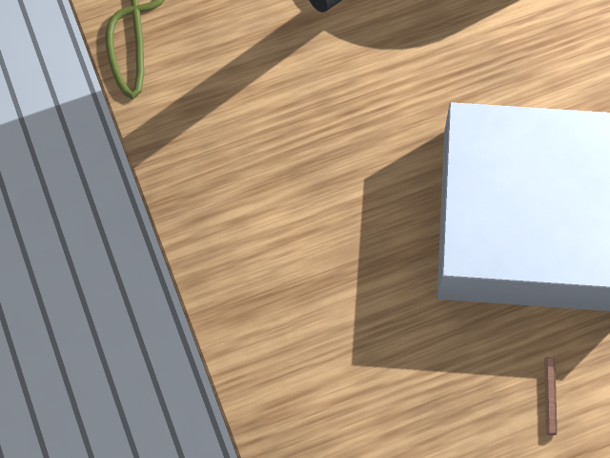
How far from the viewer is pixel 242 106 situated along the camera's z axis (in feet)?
3.630

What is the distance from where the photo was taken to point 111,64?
111.6 centimetres

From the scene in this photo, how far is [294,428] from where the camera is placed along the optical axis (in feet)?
3.294

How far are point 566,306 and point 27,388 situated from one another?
99.7 centimetres

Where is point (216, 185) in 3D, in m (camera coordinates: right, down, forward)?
(-0.070, -0.034, 1.080)

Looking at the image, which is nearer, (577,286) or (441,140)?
(577,286)

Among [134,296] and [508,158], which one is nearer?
[508,158]

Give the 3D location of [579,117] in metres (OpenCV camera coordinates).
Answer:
(0.210, -0.085, 1.042)

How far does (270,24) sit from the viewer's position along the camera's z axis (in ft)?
3.725

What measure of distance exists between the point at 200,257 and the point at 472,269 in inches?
8.38

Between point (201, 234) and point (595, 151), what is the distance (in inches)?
12.19

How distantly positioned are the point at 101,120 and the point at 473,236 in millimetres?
1080

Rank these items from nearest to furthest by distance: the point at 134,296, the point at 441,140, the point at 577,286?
the point at 577,286
the point at 441,140
the point at 134,296

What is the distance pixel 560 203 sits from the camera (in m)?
1.015

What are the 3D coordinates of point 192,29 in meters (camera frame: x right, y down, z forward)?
(-0.094, -0.167, 1.135)

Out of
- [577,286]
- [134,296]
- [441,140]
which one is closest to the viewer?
[577,286]

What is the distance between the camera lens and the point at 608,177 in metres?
1.022

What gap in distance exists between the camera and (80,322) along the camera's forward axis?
6.130 ft

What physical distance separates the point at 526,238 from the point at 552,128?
0.094 meters

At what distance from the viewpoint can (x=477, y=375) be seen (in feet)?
3.340

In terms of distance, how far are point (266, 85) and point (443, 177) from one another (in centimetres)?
16.9

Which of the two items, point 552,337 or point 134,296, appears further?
point 134,296

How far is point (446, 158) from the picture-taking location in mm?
1040
